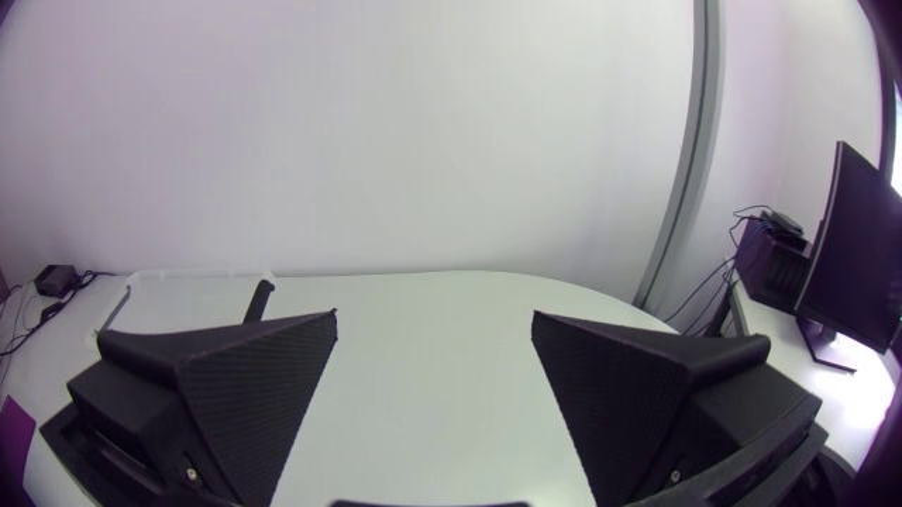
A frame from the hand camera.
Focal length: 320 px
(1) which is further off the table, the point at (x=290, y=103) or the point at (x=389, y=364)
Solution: The one that's higher is the point at (x=290, y=103).
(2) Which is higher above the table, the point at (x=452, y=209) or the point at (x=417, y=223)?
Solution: Of the point at (x=452, y=209) and the point at (x=417, y=223), the point at (x=452, y=209) is higher.
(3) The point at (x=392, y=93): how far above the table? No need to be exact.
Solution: The point at (x=392, y=93) is 15 inches above the table.
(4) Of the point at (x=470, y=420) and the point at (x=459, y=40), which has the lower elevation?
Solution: Of the point at (x=470, y=420) and the point at (x=459, y=40), the point at (x=470, y=420) is lower.
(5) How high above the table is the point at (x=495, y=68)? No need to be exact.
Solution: Measured up from the table, the point at (x=495, y=68) is at 18 inches.
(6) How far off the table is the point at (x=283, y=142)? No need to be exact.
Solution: Relative to the table, the height of the point at (x=283, y=142) is 12 inches.
